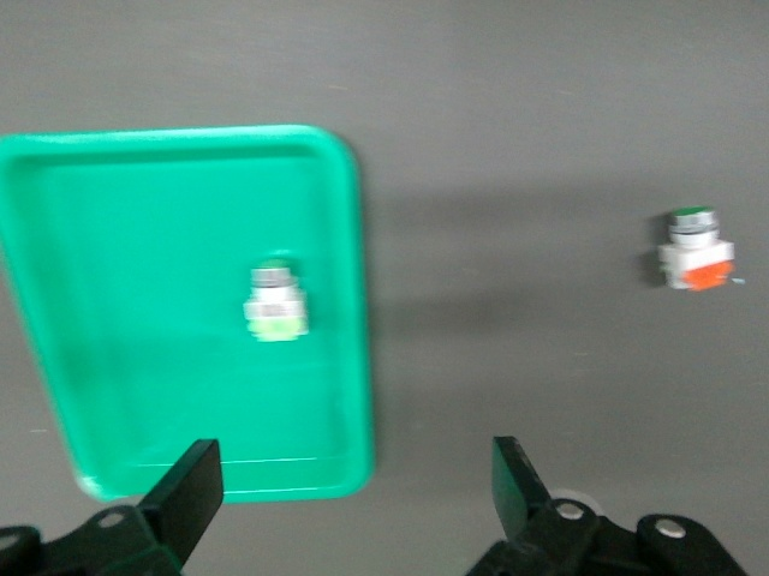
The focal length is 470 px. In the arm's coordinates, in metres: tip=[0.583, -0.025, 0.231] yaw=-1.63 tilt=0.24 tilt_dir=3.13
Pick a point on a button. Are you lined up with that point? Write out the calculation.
Button: at (276, 303)
Spot straight below the gripper: (372, 276)
Offset right in the picture: about -0.074 m
Offset up in the picture: about -0.011 m
Picture right, in the arm's axes = (cos(yaw), sin(yaw)) = (cos(-1.63), sin(-1.63)) = (-0.059, -0.998)
Picture up, in the arm's axes = (-sin(yaw), cos(yaw)) = (0.998, -0.059)
Move = offset right * picture right + offset up * picture up = -0.074 * (-0.059, -0.998) + (-0.011) * (0.998, -0.059) = (-0.007, 0.075) m
Goal = tip + move = (0.583, -0.025) + (-0.007, 0.075) = (0.576, 0.050) m
Length of the move = sqrt((-0.007)^2 + 0.075^2) = 0.075 m
Lined up (within 0.02 m)? 0.075 >= 0.02, so no
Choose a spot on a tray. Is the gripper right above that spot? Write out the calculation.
Tray: at (121, 265)
Spot straight below the gripper: (372, 276)
Offset right in the picture: about -0.204 m
Offset up in the picture: about 0.014 m
Picture right, in the arm's axes = (cos(yaw), sin(yaw)) = (cos(-1.63), sin(-1.63)) = (-0.059, -0.998)
Picture up, in the arm's axes = (-sin(yaw), cos(yaw)) = (0.998, -0.059)
Move = offset right * picture right + offset up * picture up = -0.204 * (-0.059, -0.998) + 0.014 * (0.998, -0.059) = (0.026, 0.203) m
Goal = tip + move = (0.583, -0.025) + (0.026, 0.203) = (0.609, 0.178) m
Length of the move = sqrt(0.026^2 + 0.203^2) = 0.205 m
Lined up (within 0.02 m)? 0.205 >= 0.02, so no
